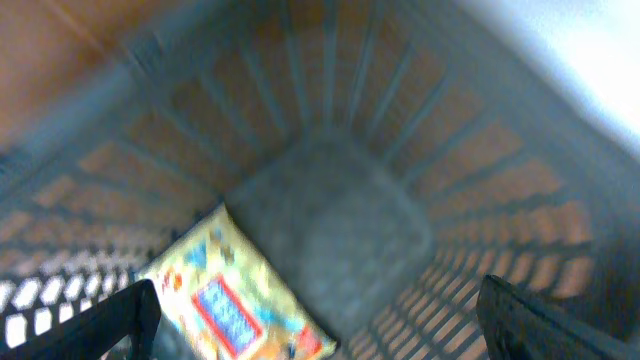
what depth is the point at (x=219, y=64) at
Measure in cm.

22.5 cm

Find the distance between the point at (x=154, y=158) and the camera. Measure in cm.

25.4 cm

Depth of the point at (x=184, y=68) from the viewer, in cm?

20.8 cm

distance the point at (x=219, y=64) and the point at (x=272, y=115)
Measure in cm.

10.5 cm

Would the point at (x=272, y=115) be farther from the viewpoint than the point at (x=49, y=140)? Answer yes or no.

yes

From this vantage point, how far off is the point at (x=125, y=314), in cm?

8.0 cm

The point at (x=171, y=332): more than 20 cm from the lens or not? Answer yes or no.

yes

